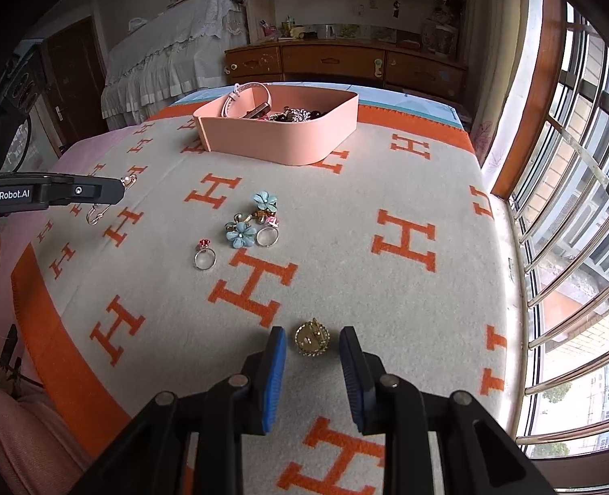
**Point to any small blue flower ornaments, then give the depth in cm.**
241,235, 16.6 centimetres

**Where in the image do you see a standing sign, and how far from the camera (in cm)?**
Not in frame.

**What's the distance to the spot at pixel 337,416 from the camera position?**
9.9 centimetres.

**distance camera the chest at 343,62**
86.9 centimetres.

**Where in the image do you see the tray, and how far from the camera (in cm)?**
282,140, 21.2 centimetres

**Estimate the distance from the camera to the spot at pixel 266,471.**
8.2 centimetres.

